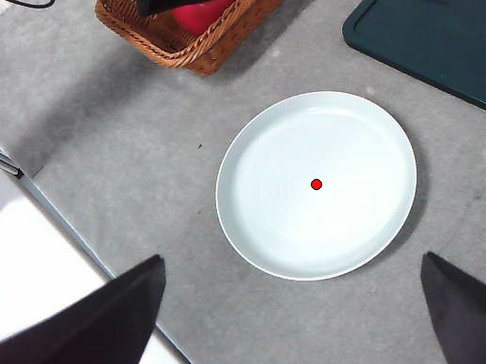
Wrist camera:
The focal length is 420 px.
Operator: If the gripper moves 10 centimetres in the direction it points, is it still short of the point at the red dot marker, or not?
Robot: yes
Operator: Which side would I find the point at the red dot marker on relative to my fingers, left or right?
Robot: right
